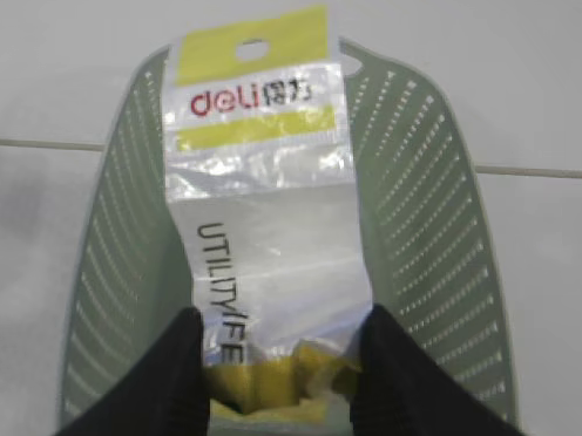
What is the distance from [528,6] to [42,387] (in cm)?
42.6

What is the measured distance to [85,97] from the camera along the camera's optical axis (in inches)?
14.04

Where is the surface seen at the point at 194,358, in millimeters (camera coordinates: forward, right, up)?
(99, -17, -24)

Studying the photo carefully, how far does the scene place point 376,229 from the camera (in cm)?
31.8

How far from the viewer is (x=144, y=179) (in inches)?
11.23

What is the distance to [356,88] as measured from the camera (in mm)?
282

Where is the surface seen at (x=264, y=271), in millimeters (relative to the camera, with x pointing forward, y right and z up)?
(125, -6, -12)

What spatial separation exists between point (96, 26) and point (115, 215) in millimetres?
196

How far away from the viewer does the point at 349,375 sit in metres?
0.115

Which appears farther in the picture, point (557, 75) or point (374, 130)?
point (557, 75)

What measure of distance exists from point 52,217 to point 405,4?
29.7 centimetres

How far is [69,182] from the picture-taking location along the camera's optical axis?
1.064 feet

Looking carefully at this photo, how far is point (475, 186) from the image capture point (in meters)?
0.235

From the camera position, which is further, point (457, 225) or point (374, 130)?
point (374, 130)

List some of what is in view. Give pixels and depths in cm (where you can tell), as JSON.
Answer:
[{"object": "clear-and-yellow printed waste paper wrapper", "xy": [263, 178]}, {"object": "pale green perforated plastic basket", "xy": [421, 215], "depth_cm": 27.7}]

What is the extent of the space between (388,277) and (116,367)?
140 millimetres

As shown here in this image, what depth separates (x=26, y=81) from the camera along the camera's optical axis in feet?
1.171

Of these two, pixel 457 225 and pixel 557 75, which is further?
pixel 557 75
